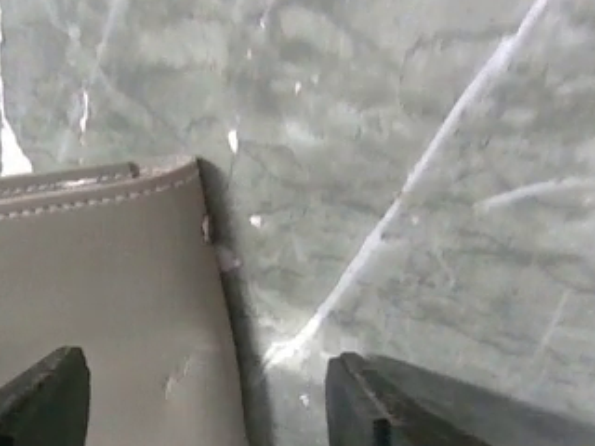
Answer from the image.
### Which is farther away in this picture, the spot at [168, 389] or the spot at [344, 110]?
spot at [168, 389]

### Estimate how far the spot at [32, 307] lies from the spot at [170, 192] in the physical scene. [mm] Digits only.
43

### Please identify which of the spot at [170, 192] and the spot at [532, 248] is nearest the camera.
spot at [532, 248]

### How far off is the spot at [158, 320] from whoever took this picture (mm)? Digits only.
162

### What's the camera depth reading for the spot at [32, 307] (mm)? Digits only.
163

